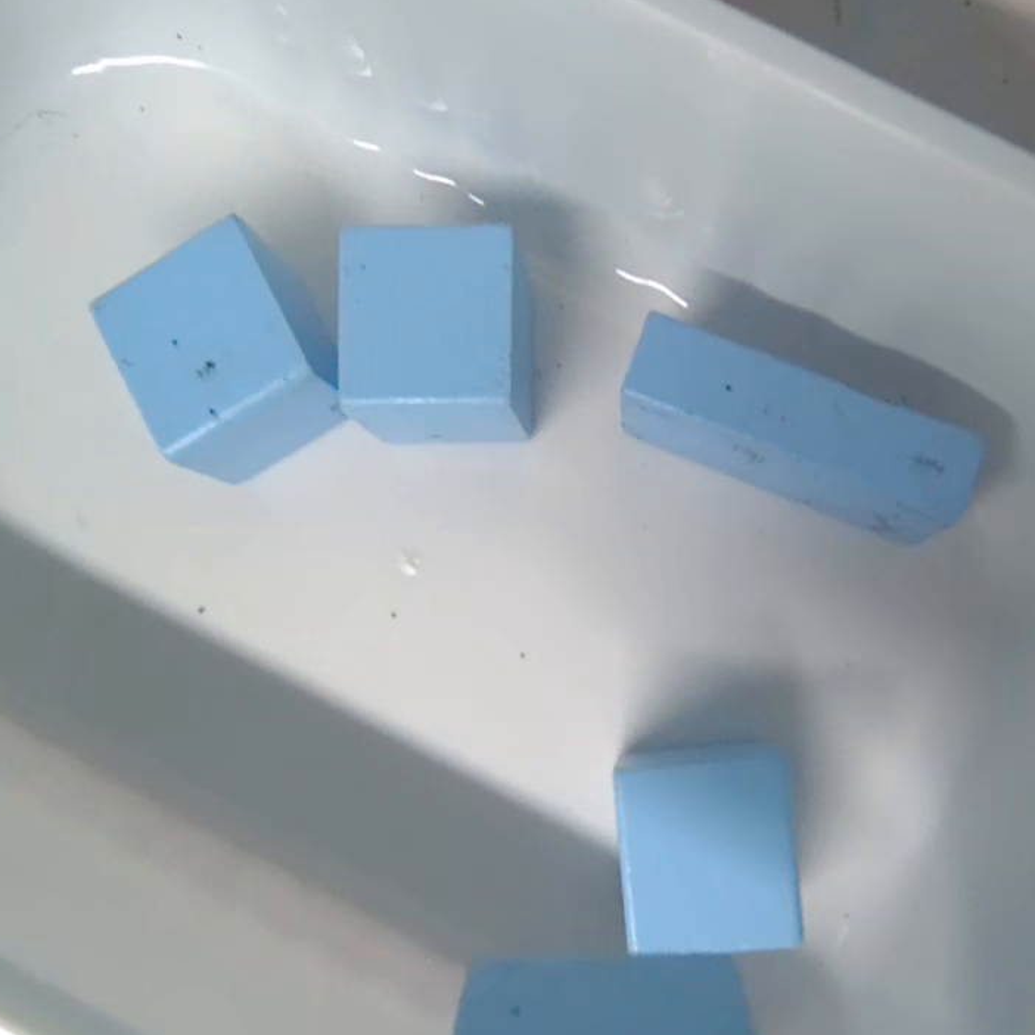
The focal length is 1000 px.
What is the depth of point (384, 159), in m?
0.198
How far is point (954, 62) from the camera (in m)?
0.196
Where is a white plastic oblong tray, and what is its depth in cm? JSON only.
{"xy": [139, 754], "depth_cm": 20.3}
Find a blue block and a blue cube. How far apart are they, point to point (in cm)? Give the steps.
Blue block: pixel (737, 410), depth ≈ 16.7 cm
Blue cube: pixel (434, 288), depth ≈ 17.0 cm
Offset across the image ≈ 5.5 cm
Depth offset = 17.0 − 16.7 = 0.3 cm
Total distance = √(offset across the image² + depth offset²) = √(5.5² + 0.3²) = 5.5 cm
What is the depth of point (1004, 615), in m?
0.192
